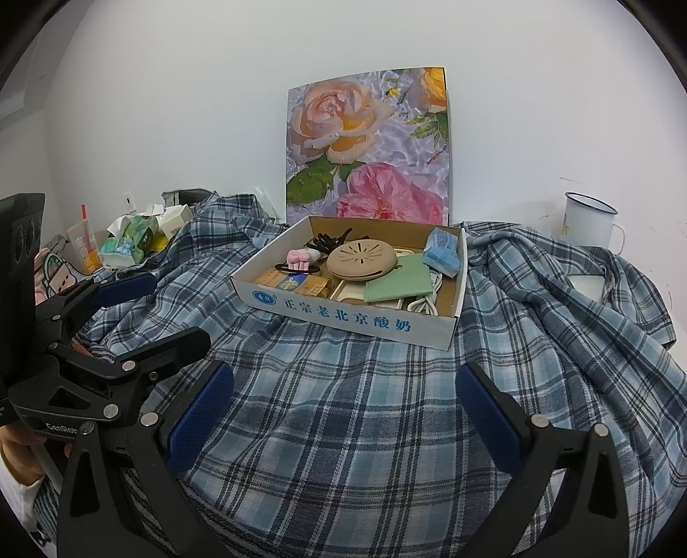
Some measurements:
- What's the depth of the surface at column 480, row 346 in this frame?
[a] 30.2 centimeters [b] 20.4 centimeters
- b
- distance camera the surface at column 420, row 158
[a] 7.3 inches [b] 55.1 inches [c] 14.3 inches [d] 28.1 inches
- c
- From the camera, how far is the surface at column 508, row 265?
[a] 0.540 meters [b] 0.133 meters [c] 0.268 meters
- c
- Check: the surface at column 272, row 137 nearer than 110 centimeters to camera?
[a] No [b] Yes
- b
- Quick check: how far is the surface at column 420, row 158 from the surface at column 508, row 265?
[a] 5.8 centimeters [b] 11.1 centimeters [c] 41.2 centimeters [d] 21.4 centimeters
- d
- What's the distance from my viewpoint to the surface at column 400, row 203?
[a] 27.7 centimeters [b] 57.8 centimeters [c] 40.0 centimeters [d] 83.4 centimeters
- c
